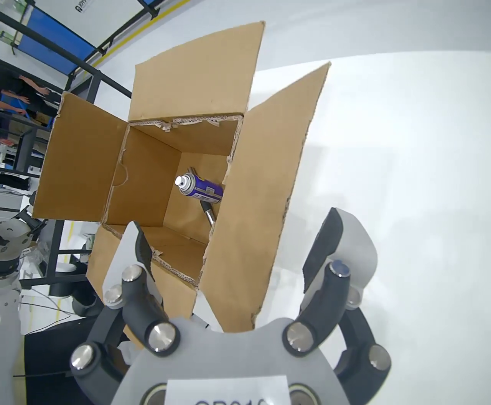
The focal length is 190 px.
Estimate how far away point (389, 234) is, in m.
0.261
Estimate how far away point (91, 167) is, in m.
0.377
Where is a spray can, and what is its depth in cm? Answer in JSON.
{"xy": [193, 186], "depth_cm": 34.9}
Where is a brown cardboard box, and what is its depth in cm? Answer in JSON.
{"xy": [109, 170], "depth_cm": 39.8}
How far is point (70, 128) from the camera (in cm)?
34.1
